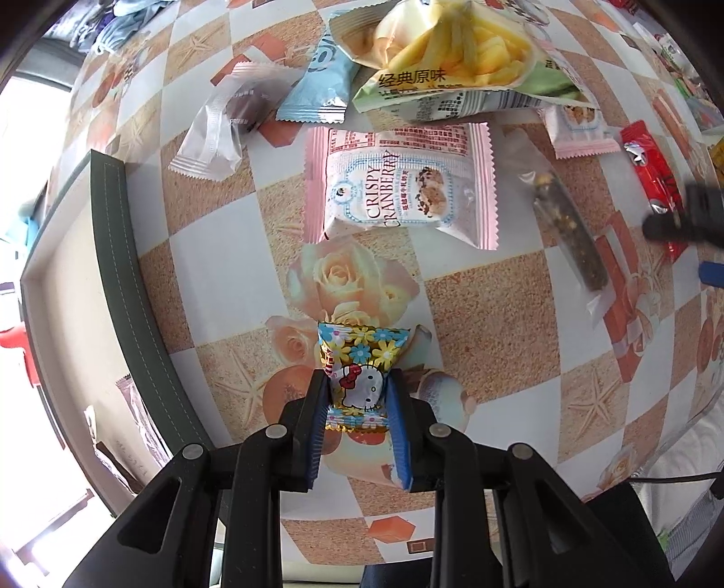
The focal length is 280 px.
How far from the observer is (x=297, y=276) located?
0.120 metres

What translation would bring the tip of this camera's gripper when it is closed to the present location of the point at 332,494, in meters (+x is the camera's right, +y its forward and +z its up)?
(-0.013, 0.006, -0.073)

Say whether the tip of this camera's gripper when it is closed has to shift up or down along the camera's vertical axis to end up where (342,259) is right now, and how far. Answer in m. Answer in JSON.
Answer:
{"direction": "up", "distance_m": 0.056}

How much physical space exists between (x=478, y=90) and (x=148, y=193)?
0.586 feet

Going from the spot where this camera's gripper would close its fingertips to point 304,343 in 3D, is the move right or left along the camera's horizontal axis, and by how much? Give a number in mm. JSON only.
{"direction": "left", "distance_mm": 22}

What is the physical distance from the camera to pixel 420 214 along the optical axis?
0.095 m

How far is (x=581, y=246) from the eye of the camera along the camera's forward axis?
95mm

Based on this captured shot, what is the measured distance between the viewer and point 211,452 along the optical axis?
2.84 inches

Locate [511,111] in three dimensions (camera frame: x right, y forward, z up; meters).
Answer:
(0.078, 0.096, 0.099)

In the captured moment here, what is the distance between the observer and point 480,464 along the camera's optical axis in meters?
0.067

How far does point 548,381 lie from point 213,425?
0.613 ft

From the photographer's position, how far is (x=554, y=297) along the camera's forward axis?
10.8 centimetres

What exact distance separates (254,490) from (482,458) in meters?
0.065

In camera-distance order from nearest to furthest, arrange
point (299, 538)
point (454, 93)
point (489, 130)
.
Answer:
point (454, 93)
point (489, 130)
point (299, 538)

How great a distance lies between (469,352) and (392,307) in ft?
0.134

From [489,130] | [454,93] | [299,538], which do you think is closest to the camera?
[454,93]

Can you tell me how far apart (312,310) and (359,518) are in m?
0.132

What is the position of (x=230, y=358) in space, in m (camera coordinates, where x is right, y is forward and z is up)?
(-0.063, 0.130, -0.025)

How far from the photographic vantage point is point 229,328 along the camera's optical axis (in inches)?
5.04

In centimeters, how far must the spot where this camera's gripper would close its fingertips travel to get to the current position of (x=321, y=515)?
9.9

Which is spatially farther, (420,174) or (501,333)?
(501,333)

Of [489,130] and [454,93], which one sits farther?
[489,130]

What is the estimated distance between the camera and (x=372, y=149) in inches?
3.75

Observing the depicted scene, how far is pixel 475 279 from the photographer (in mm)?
112

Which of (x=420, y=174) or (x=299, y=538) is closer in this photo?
(x=420, y=174)

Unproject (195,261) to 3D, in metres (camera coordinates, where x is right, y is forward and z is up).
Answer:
(-0.082, 0.125, 0.025)

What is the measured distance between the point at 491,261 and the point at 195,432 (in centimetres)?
18.1
